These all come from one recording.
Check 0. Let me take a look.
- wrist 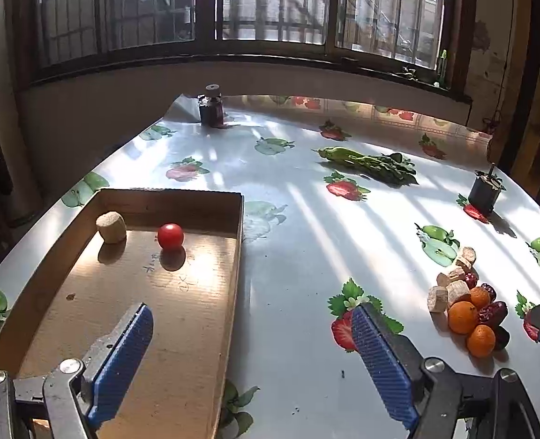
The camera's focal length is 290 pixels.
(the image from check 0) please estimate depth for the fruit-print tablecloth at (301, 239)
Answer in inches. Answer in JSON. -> {"value_in": 13.5}
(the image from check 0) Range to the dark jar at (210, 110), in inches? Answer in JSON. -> {"value_in": 25.0}
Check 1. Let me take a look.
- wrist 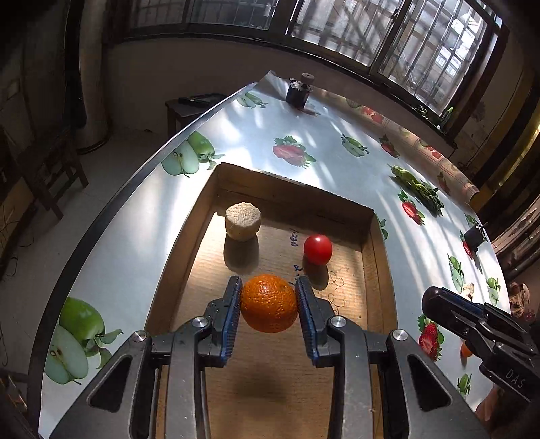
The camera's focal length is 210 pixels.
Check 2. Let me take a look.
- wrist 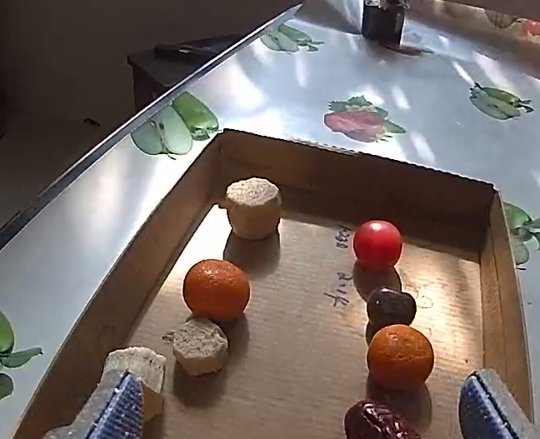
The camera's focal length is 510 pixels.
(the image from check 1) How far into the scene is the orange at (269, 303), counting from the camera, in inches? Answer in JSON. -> {"value_in": 3.8}
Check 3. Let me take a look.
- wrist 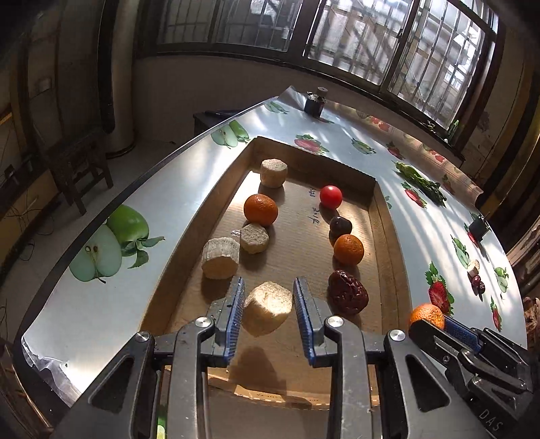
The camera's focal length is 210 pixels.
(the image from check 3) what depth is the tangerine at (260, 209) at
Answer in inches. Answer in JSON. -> {"value_in": 7.7}
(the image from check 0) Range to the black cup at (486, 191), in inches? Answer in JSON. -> {"value_in": 16.4}
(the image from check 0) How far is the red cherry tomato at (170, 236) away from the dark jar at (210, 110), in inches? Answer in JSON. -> {"value_in": 17.4}
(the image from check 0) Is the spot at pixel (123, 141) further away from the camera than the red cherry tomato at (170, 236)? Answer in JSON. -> {"value": true}
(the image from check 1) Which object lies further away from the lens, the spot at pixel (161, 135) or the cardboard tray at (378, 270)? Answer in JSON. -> {"value": "spot at pixel (161, 135)"}
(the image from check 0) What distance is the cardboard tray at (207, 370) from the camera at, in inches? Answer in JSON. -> {"value_in": 8.0}
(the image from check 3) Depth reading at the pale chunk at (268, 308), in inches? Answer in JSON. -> {"value_in": 4.4}
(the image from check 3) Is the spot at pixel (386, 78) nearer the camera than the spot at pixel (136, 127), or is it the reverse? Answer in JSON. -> {"value": "spot at pixel (386, 78)"}
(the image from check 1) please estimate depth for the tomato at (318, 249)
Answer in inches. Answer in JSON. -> {"value_in": 7.6}
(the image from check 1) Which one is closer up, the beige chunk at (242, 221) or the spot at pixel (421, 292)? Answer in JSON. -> {"value": "beige chunk at (242, 221)"}
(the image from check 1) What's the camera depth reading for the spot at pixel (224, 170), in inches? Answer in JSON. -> {"value_in": 8.6}
